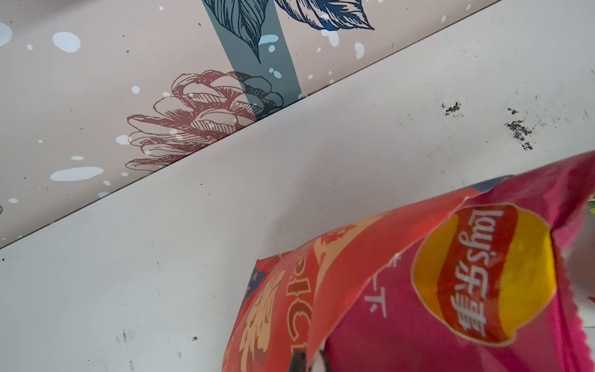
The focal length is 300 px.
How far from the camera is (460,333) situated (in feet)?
0.295

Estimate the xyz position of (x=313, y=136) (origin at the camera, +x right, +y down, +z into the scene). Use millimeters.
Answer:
(25, -72, 468)

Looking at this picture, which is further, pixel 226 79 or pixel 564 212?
pixel 226 79

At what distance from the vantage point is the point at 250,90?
1.571ft

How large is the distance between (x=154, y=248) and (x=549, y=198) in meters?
0.456

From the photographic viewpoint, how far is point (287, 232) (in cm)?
40.8

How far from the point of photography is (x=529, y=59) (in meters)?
0.449

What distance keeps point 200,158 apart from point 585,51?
2.002ft

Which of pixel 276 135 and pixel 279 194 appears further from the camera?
pixel 276 135

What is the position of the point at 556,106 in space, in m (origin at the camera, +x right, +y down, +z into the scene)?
(0.363, -0.103, 0.408)

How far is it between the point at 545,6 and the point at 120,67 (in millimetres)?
654

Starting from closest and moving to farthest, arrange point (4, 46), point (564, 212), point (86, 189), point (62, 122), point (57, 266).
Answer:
1. point (564, 212)
2. point (4, 46)
3. point (62, 122)
4. point (57, 266)
5. point (86, 189)

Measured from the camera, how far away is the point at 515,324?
0.263 ft

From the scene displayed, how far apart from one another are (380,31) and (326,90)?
122 millimetres

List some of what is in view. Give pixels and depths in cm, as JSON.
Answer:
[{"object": "pink chip bag", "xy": [482, 303], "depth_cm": 8.8}]

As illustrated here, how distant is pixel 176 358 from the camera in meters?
0.366

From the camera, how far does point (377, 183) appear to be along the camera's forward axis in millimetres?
412

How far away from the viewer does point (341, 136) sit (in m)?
0.457
